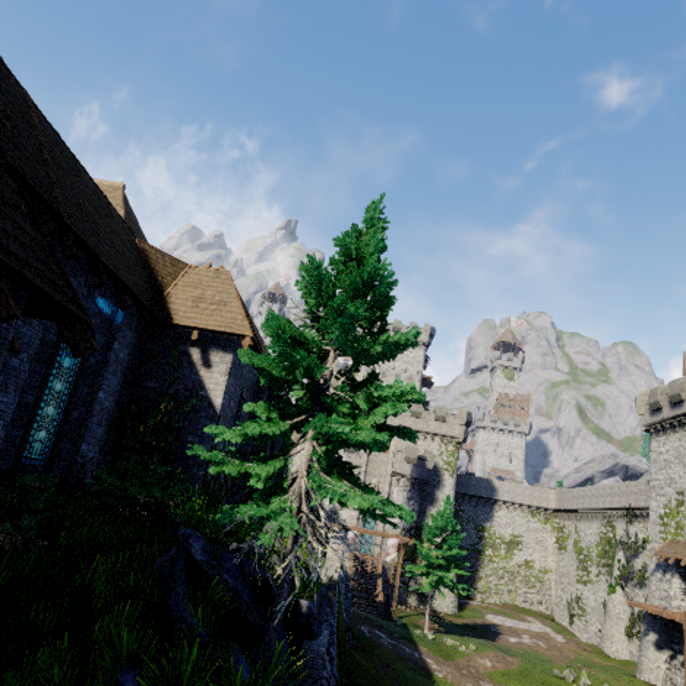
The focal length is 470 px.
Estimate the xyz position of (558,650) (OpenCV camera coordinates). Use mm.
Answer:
(19865, 28397, 40956)

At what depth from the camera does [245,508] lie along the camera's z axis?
8.14m

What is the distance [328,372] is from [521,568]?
202ft

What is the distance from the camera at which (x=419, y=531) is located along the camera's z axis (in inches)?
2096

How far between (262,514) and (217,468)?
237cm

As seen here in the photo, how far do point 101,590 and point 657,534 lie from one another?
1663 inches

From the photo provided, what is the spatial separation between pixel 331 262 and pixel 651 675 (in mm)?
41103

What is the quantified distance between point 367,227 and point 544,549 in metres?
62.7

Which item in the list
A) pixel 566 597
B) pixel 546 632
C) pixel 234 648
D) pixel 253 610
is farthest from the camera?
pixel 566 597

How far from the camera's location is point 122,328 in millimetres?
13691

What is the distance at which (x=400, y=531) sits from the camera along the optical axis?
1978 inches

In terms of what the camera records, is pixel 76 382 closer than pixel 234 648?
No

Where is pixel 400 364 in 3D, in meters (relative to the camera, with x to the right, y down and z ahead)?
(8.71, 3.58, 71.88)

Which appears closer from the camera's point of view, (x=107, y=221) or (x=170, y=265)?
(x=107, y=221)

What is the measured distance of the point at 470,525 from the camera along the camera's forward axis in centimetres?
6107

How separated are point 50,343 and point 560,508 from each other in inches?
2503

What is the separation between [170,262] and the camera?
700 inches

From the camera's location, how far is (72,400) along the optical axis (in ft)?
39.3

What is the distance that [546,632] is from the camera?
46445 millimetres

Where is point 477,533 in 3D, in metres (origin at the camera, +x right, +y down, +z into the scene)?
(18.00, 25.54, 60.71)

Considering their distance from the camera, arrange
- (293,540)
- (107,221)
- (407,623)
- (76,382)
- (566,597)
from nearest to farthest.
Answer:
(293,540) < (76,382) < (107,221) < (407,623) < (566,597)

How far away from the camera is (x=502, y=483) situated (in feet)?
205

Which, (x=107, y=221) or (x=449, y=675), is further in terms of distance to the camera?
(x=449, y=675)
